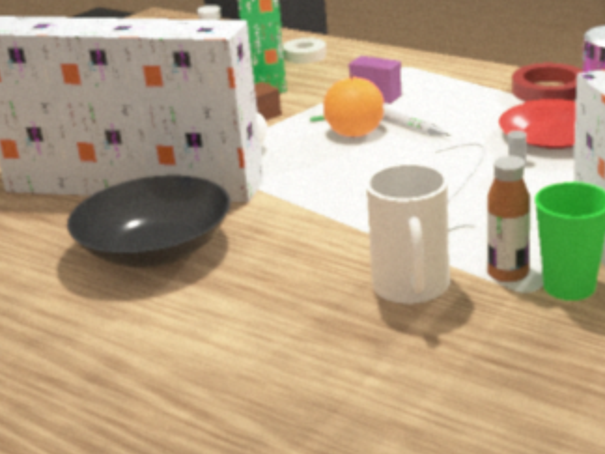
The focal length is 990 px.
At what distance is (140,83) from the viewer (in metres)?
1.120

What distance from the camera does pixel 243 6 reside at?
1.386 meters

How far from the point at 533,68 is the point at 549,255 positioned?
0.566 metres

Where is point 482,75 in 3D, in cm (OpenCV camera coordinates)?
(27.1, -22.8, 145.8)

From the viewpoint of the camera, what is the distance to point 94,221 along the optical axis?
1103 mm

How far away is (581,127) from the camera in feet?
3.178

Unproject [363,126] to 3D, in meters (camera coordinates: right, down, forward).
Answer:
(0.078, -0.130, 1.265)

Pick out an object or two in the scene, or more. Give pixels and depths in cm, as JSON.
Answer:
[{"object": "mug", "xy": [408, 232], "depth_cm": 91.4}, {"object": "plate", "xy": [542, 122], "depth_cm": 128.2}]

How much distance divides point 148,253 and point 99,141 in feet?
0.746

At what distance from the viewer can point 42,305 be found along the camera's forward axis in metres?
1.014

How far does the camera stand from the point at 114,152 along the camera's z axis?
46.24 inches

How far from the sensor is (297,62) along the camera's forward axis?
5.124 ft

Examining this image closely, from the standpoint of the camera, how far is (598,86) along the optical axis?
92.1 centimetres

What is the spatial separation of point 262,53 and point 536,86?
395 mm
